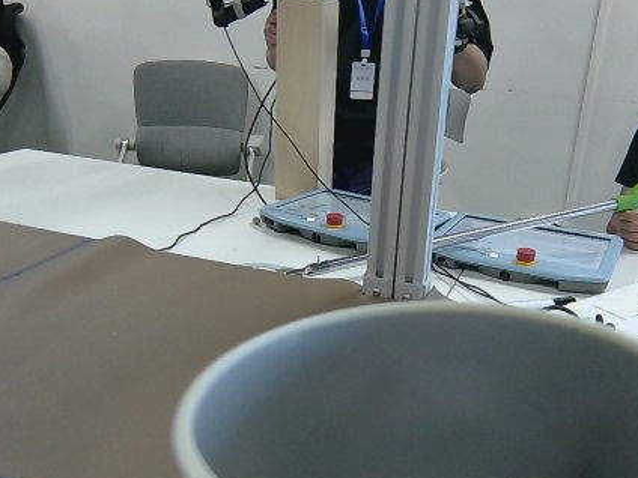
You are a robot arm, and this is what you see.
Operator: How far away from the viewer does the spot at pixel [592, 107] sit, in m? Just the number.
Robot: 2.357
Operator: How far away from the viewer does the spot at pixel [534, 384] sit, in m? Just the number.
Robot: 0.135
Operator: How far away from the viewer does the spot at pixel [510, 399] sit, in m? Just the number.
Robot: 0.138
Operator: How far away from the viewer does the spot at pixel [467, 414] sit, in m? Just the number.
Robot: 0.141
